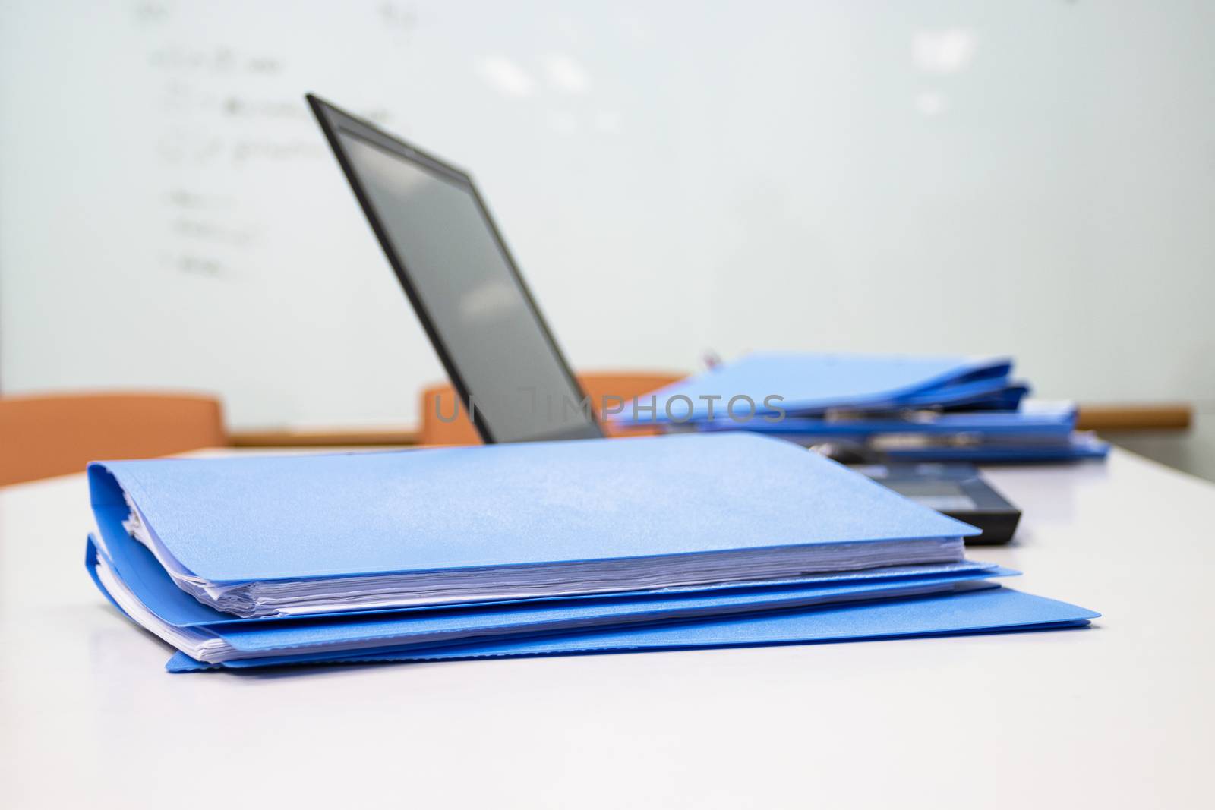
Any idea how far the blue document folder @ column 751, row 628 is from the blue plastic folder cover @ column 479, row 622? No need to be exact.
About 9 cm.

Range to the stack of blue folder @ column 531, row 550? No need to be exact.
About 45 cm.

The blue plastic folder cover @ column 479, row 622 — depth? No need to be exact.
About 44 cm.

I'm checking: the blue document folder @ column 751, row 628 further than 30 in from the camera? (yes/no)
No.

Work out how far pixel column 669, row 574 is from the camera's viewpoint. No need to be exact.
About 46 cm.

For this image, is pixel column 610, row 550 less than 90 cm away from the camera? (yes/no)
Yes.

